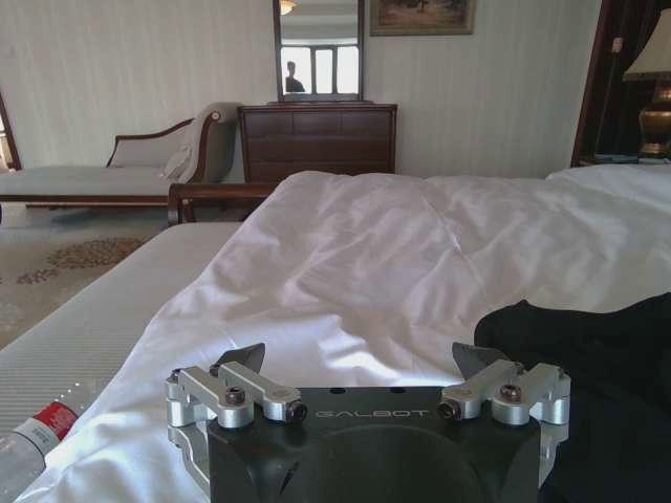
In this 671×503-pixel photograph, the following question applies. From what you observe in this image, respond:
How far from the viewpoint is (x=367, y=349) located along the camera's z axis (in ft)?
1.54

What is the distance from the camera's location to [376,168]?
313.1cm

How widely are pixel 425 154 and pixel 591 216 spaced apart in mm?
2618

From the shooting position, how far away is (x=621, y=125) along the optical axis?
318.6cm

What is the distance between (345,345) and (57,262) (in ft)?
8.63

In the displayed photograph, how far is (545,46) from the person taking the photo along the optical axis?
10.578 ft

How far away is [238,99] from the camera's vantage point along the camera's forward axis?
11.157 feet

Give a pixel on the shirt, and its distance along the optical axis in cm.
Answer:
(587, 355), 43.2 cm

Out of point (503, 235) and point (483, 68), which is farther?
point (483, 68)

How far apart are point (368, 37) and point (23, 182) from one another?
2.79m

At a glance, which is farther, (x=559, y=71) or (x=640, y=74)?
(x=559, y=71)

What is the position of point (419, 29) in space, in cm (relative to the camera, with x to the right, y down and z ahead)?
(64.2, -177.7, 319.5)

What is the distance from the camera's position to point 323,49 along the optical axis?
3231 mm

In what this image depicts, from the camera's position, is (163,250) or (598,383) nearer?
(598,383)

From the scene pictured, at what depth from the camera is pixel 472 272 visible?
0.71m

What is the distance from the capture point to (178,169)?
2968mm

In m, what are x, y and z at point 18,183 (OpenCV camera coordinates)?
(-2.308, -0.536, 2.964)

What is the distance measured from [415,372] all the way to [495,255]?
1.501 ft
